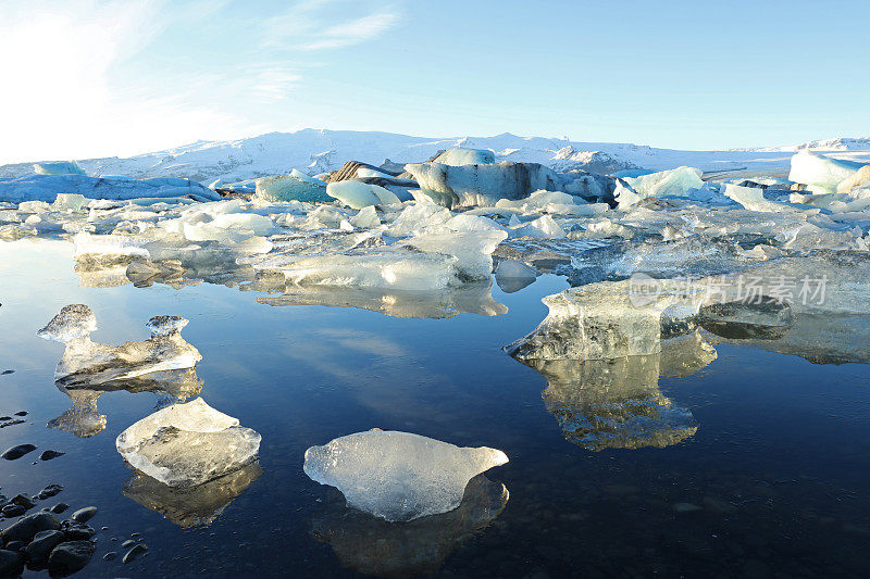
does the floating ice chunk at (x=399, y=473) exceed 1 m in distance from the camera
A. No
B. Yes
B

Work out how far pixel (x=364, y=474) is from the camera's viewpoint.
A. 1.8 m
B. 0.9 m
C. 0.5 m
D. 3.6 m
A

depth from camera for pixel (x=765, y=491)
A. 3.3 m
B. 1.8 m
B

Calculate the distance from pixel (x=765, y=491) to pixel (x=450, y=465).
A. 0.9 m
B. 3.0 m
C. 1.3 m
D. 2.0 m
A

